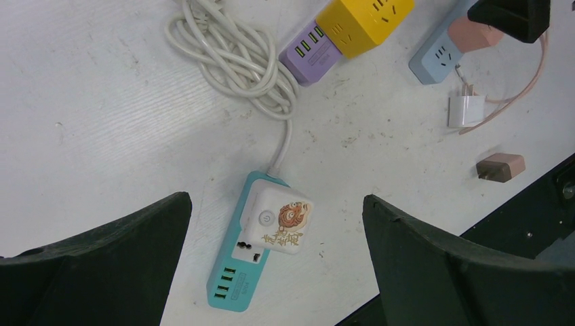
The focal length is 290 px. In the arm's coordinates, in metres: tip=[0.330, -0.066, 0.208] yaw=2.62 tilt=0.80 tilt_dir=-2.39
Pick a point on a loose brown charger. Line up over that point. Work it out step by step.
Loose brown charger: at (501, 168)
Spot straight below the gripper: (232, 159)
Gap right in the picture: about 0.372 m
Gap up in the picture: about -0.018 m
Picture right, in the arm's axes = (cos(yaw), sin(yaw)) = (cos(2.62), sin(2.62)) = (-0.867, 0.498)
Picture up, in the arm's axes = (-sin(yaw), cos(yaw)) = (-0.498, -0.867)
Move = gap right * picture right + gap up * picture up = 0.372 * (-0.867, 0.498) + (-0.018) * (-0.498, -0.867) = (-0.314, 0.201) m
New position = tip + move = (0.330, -0.066) + (-0.314, 0.201) = (0.016, 0.135) m
Distance to move = sqrt((-0.314)^2 + 0.201^2) = 0.373 m
Already lined up (within 0.02 m)? 0.373 >= 0.02, so no
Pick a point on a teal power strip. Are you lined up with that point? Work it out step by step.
Teal power strip: at (231, 288)
Spot straight below the gripper: (232, 159)
Gap right in the picture: about -0.008 m
Gap up in the picture: about -0.145 m
Picture right, in the arm's axes = (cos(yaw), sin(yaw)) = (cos(2.62), sin(2.62)) = (-0.867, 0.498)
Picture up, in the arm's axes = (-sin(yaw), cos(yaw)) = (-0.498, -0.867)
Move = gap right * picture right + gap up * picture up = -0.008 * (-0.867, 0.498) + (-0.145) * (-0.498, -0.867) = (0.079, 0.122) m
New position = tip + move = (0.330, -0.066) + (0.079, 0.122) = (0.409, 0.056) m
Distance to move = sqrt(0.079^2 + 0.122^2) = 0.145 m
Lined up (within 0.02 m)? 0.145 >= 0.02, so no
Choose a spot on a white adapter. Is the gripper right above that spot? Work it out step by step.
White adapter: at (278, 225)
Spot straight below the gripper: (232, 159)
Gap right in the picture: about 0.030 m
Gap up in the picture: about -0.053 m
Picture right, in the arm's axes = (cos(yaw), sin(yaw)) = (cos(2.62), sin(2.62)) = (-0.867, 0.498)
Picture up, in the arm's axes = (-sin(yaw), cos(yaw)) = (-0.498, -0.867)
Move = gap right * picture right + gap up * picture up = 0.030 * (-0.867, 0.498) + (-0.053) * (-0.498, -0.867) = (0.000, 0.061) m
New position = tip + move = (0.330, -0.066) + (0.000, 0.061) = (0.330, -0.005) m
Distance to move = sqrt(0.000^2 + 0.061^2) = 0.061 m
Lined up (within 0.02 m)? 0.061 >= 0.02, so no
